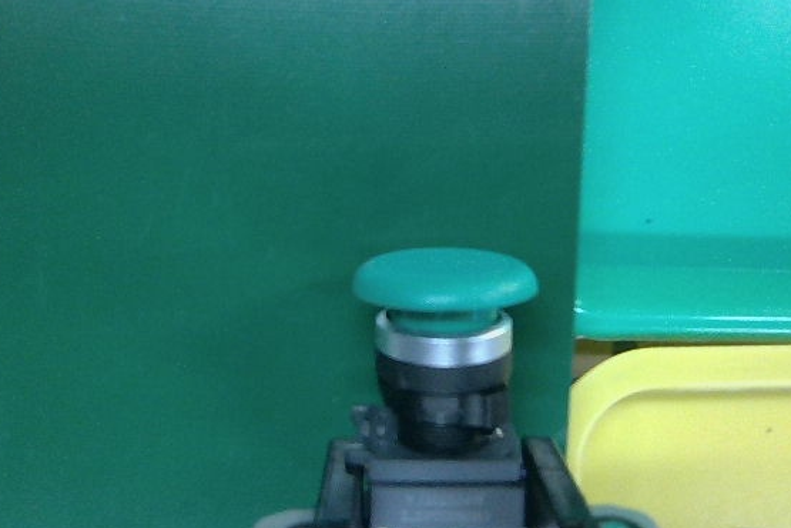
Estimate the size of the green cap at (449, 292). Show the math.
Real size ≈ 4.2 cm
Edges: (354, 292), (536, 292)
Size in pixels = 536 - 354 = 182 px
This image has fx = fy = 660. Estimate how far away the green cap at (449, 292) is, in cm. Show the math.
Distance = focal length × real size / size in pixels = 660 × 4.2 / 182 = 15.2 cm
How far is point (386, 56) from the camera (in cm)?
15.9
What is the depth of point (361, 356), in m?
0.17
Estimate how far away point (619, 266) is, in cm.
24.2
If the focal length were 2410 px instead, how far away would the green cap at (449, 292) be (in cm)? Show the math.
Distance = focal length × real size / size in pixels = 2410 × 4.2 / 182 = 55.6 cm
